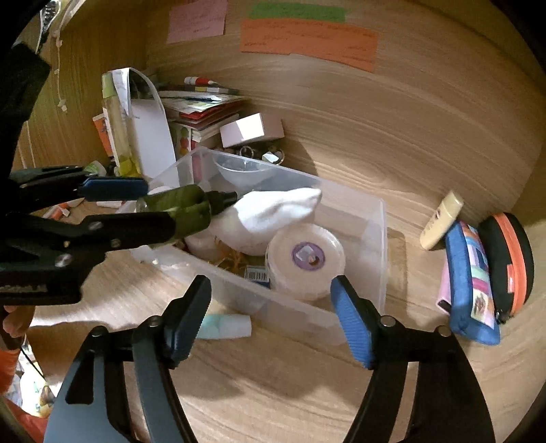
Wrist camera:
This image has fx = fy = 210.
Prompt: Ranking the pale blue tube and the paper bag by distance from the camera, which comes out farther?
Response: Of the pale blue tube and the paper bag, the one farther from the camera is the paper bag.

Prompt: Judging by the image, how wide do you think the purple label is? Use inches.
Response: Side to side, the width of the purple label is about 1.1 in.

Prompt: Which sits further from the lens, the white box or the white sock?
Response: Ranking the white sock and the white box by depth, the farther comes out as the white box.

Prompt: Could you check which is nearer to the camera, the cream bottle or the purple label?
Response: Between the purple label and the cream bottle, the nearer to the camera turns out to be the purple label.

